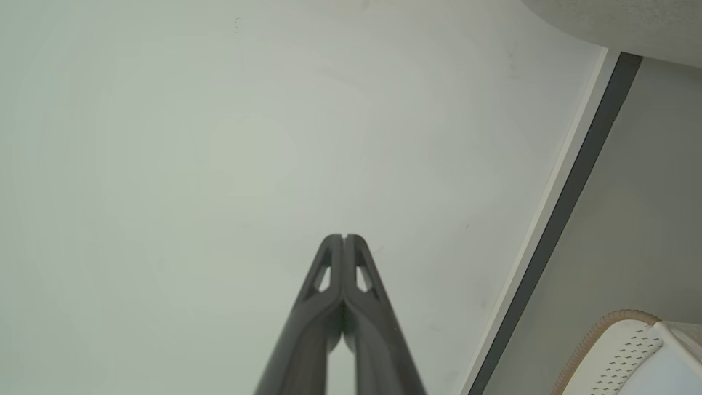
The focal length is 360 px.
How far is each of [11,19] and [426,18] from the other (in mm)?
562

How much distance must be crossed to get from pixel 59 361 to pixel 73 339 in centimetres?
9.4

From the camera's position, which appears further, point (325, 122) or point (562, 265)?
point (562, 265)

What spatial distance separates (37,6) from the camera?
46.6cm

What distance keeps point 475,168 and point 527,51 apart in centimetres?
19.1

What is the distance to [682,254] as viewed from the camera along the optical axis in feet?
1.519

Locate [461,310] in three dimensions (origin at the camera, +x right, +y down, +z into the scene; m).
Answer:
(0.247, 0.254, 0.785)

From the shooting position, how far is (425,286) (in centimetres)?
74.2

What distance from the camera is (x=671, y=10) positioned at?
205mm

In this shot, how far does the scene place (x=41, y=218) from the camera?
605 mm

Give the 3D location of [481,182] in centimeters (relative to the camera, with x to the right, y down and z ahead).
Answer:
(23.0, -2.6, 63.6)

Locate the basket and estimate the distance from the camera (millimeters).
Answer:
(612, 355), 438 millimeters

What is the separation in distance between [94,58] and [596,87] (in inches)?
29.44

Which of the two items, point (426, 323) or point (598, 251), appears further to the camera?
point (426, 323)

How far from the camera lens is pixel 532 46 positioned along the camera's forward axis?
1.751ft

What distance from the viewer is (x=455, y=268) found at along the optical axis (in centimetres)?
72.4

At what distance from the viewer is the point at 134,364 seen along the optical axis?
800 mm

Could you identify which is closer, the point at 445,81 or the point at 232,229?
the point at 445,81
